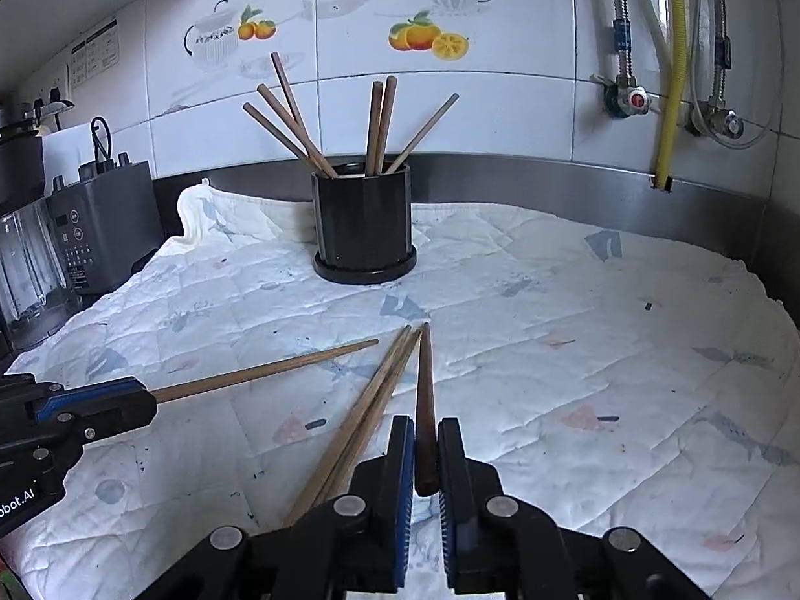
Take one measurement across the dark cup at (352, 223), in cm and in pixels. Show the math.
Actual span ≈ 10.0 cm
Opposite edges: (315, 224), (411, 222)
Span in the image = √((411 - 315)² + (224 - 222)²) = 96 px
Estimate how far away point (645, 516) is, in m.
0.162
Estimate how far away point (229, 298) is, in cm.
38.2
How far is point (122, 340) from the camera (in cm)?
31.0
